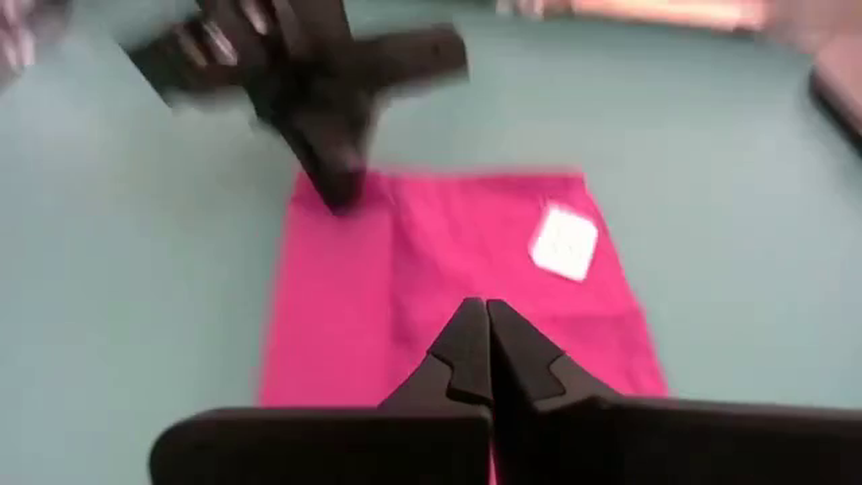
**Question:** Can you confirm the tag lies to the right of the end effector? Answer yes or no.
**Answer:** Yes

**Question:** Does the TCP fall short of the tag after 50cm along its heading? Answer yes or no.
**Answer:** No

